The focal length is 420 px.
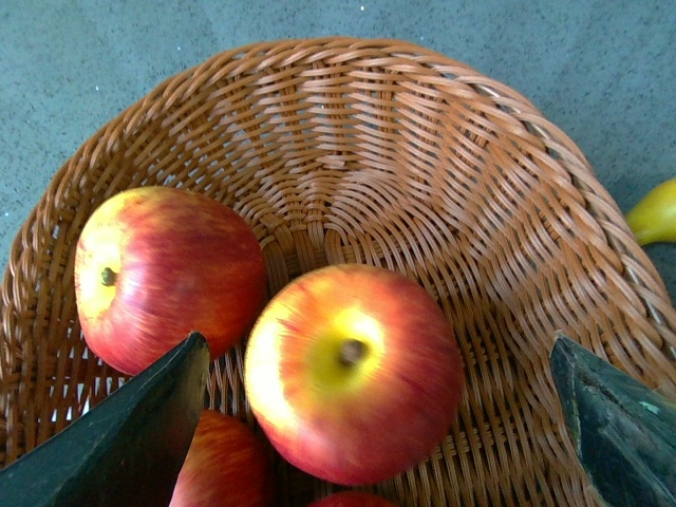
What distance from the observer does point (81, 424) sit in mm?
68

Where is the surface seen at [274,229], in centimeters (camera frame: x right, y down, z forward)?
(-3.4, -1.6, 22.9)

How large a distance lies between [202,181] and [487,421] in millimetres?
184

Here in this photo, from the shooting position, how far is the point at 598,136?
0.808 feet

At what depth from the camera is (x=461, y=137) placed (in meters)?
0.193

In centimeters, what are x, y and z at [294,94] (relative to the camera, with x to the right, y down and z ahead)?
(-2.2, -8.4, 21.4)

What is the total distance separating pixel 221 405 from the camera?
191 millimetres

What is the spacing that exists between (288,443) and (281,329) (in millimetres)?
33

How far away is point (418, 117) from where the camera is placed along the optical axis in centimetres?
20.3

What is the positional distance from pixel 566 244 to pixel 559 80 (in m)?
0.162

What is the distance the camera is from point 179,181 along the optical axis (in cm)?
21.8

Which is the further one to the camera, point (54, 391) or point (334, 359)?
point (54, 391)

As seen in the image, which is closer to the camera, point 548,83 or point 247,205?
point 247,205

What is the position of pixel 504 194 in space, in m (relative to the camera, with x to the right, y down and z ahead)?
(0.074, -0.029, 0.185)

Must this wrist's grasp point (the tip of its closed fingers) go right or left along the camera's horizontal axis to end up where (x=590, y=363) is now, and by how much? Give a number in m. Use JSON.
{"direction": "right", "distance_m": 0.044}

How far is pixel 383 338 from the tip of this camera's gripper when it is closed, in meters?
0.023

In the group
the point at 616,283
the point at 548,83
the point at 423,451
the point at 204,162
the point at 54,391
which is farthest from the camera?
the point at 548,83

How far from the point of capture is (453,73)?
184 mm

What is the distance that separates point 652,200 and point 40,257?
287 millimetres

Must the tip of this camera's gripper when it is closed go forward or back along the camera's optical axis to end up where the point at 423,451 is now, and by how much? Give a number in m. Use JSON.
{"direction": "forward", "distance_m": 0.018}

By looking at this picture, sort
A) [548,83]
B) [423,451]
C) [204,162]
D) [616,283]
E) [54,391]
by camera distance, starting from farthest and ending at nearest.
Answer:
1. [548,83]
2. [204,162]
3. [54,391]
4. [616,283]
5. [423,451]

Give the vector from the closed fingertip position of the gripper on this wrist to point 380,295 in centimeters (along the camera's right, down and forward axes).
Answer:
(0.4, -1.1, 2.9)

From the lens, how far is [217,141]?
0.221 metres

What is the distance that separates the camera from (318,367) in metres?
0.124

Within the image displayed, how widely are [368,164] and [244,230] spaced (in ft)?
0.296

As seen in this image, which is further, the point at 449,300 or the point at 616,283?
the point at 449,300

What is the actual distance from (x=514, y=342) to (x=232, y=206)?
0.163 m
